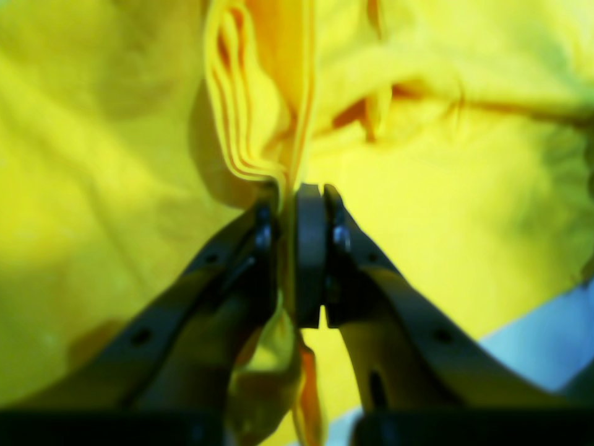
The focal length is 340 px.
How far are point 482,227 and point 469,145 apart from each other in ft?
0.153

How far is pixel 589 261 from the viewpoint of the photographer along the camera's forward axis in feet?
0.701

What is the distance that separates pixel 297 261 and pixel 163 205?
80 millimetres

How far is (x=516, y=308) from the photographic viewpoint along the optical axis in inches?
7.79

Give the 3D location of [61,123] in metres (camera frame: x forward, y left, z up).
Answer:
(0.137, 0.097, 0.041)

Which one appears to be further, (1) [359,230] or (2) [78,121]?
(2) [78,121]

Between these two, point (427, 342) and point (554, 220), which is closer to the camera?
point (427, 342)

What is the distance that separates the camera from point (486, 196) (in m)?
0.193

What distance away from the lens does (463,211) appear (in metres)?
0.189

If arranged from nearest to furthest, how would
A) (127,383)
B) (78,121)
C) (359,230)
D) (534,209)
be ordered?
(127,383) < (359,230) < (78,121) < (534,209)

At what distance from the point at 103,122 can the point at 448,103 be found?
0.166 meters

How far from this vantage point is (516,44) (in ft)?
0.660

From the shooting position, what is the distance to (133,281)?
142mm

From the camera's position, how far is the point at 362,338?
0.284ft

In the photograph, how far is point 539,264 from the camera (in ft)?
0.665

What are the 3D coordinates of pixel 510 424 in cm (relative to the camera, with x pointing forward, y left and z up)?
(3.8, -2.4, -2.3)

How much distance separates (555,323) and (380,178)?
147 mm
